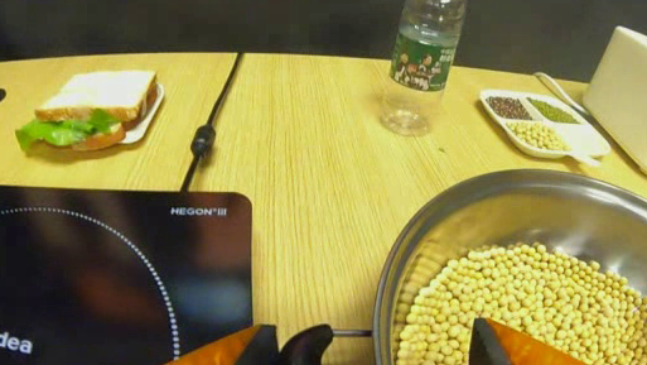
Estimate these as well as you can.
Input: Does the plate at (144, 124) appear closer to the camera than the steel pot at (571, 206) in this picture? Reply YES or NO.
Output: NO
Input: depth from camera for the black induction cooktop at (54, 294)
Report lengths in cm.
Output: about 17.2 centimeters
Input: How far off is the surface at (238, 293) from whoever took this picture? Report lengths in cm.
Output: about 19.4 centimeters
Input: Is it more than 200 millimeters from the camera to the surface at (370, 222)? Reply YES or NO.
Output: YES
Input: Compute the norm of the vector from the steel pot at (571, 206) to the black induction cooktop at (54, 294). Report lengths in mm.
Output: about 336 millimeters
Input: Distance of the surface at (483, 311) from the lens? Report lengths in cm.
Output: about 22.7 centimeters
